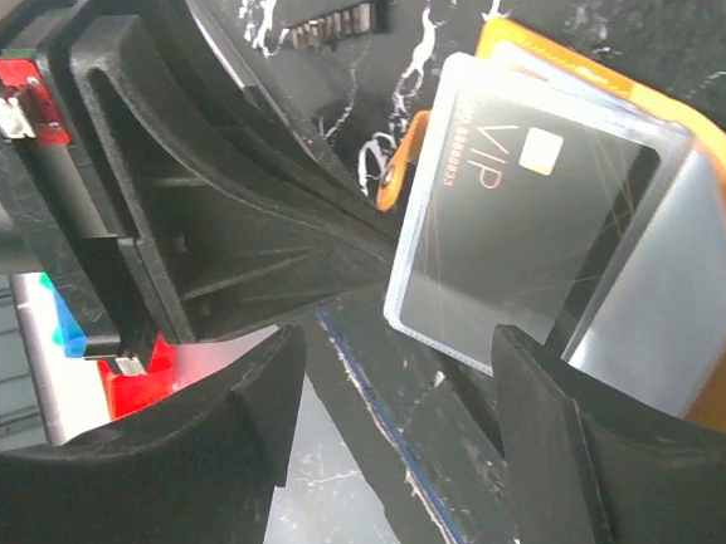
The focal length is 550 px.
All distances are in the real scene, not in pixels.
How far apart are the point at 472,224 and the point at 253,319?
0.08m

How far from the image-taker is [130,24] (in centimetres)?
12.5

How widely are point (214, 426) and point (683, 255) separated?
0.366 feet

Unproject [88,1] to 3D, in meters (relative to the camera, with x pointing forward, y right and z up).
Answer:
(0.132, -0.064, 0.064)

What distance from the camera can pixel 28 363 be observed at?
92.02 inches

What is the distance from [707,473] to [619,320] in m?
0.11

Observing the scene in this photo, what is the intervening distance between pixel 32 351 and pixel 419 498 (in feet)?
8.29

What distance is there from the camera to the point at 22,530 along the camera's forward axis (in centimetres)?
4.6

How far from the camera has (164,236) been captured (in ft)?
0.51

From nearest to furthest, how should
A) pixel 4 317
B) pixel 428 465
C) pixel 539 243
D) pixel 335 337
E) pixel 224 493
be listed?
pixel 224 493, pixel 539 243, pixel 428 465, pixel 335 337, pixel 4 317

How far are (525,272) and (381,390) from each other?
0.16 meters

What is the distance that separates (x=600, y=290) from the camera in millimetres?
145

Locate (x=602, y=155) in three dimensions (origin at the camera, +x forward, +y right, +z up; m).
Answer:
(0.133, 0.060, 0.029)

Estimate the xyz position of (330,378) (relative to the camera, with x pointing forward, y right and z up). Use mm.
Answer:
(343, -20, -66)

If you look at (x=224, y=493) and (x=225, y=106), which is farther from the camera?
(x=225, y=106)

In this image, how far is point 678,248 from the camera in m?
0.13

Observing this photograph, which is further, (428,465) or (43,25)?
(428,465)

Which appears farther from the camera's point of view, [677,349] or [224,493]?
[677,349]

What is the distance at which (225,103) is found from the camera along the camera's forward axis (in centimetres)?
16.5

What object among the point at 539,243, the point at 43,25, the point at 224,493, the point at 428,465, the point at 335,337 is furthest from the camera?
the point at 335,337

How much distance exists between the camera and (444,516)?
271 millimetres

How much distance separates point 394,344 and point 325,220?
0.417 ft

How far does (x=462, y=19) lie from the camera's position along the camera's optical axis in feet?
0.62
